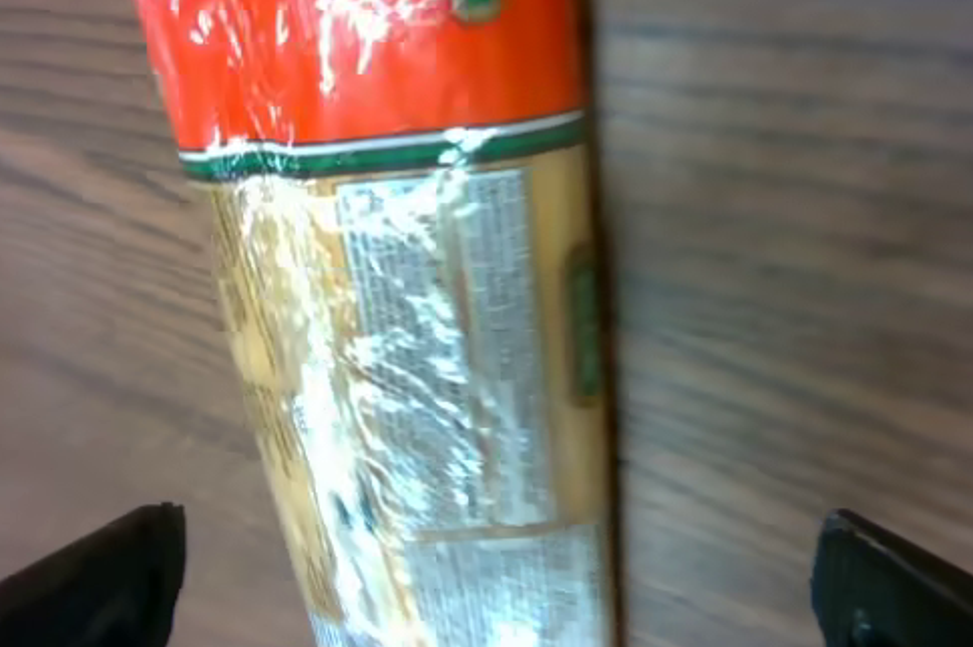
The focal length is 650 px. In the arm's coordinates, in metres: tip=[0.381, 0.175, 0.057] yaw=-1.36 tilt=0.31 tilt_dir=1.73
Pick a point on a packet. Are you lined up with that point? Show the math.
Packet: pixel (401, 348)
Where the gripper would land: (558, 401)
Gap right in the image ~ -0.029 m
Gap up in the image ~ 0.012 m
Image right, in the arm's axes = (cos(yaw), sin(yaw)) = (cos(-1.36), sin(-1.36)) = (0.209, -0.978)
Image up, in the arm's axes = (-sin(yaw), cos(yaw)) = (0.978, 0.209)
Move = gap right * image right + gap up * image up = -0.029 * (0.209, -0.978) + 0.012 * (0.978, 0.209) = (0.006, 0.031) m
New position = tip + move = (0.381, 0.175) + (0.006, 0.031) = (0.387, 0.206) m
Distance to move = sqrt(0.006**2 + 0.031**2) = 0.032 m
Lined up (within 0.02 m)? 0.032 >= 0.02, so no
